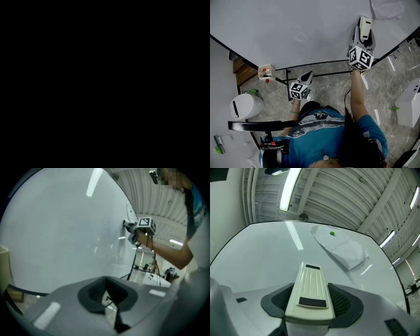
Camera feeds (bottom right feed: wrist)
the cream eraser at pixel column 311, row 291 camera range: 7.0 cm
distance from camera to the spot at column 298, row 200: 112.6 cm
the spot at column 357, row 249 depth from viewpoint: 24.5 cm
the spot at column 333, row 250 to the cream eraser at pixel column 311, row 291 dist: 17.5 cm
